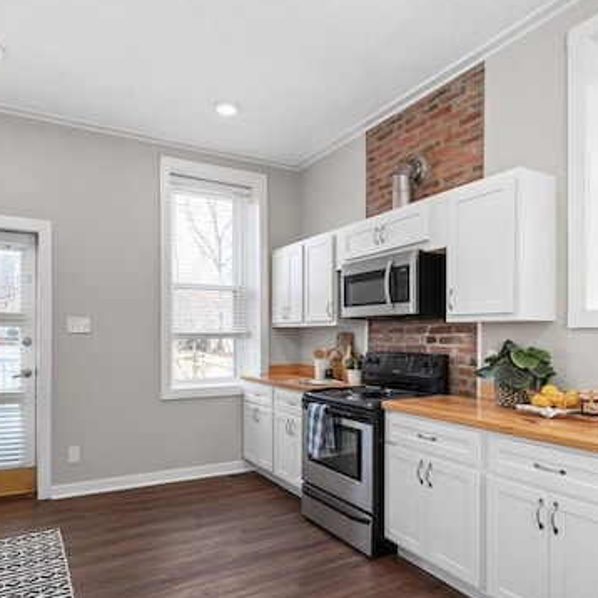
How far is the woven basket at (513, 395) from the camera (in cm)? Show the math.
Edges: (494, 391), (529, 400)
Actual size ≈ 18.2 cm
Size in pixels = √((529 − 494)² + (400 − 391)²) = 36 px
Focal length ≈ 490 px
Depth = focal length × actual size / size in pixels = 490 × 18.2 / 36 = 247.7 cm
